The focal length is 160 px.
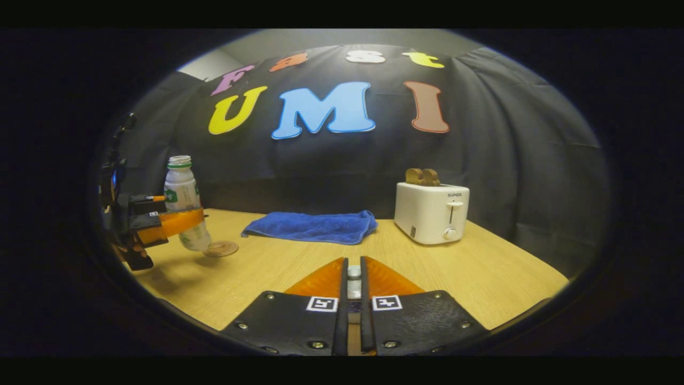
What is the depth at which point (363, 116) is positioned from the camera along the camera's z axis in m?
0.45

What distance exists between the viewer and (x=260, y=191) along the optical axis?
0.56m

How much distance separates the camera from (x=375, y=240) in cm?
37.3

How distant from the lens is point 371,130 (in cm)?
45.8

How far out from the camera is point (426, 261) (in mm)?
262

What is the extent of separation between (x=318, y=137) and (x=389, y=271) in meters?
0.49

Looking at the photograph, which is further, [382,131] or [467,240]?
[382,131]

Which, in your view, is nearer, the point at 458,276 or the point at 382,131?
the point at 458,276

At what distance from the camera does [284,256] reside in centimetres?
29.0

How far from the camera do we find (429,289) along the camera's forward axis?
0.590ft

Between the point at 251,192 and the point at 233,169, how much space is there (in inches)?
6.01

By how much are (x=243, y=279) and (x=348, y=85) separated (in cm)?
69.5

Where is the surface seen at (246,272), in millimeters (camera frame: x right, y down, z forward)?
(-166, 132, 215)

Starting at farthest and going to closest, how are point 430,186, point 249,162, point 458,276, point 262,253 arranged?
point 249,162, point 430,186, point 262,253, point 458,276

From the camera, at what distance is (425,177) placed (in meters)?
0.36

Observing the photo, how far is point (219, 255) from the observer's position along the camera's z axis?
0.25 meters

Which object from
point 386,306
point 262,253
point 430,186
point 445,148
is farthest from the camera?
point 445,148

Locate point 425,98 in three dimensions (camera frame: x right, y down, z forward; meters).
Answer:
(0.307, -0.449, 0.391)

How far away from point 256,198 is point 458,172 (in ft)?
2.54

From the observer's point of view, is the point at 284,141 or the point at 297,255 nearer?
the point at 297,255

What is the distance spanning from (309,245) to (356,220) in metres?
0.14

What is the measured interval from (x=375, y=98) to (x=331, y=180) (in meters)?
0.37

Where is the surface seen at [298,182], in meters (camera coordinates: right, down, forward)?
(-0.148, -0.088, 0.534)
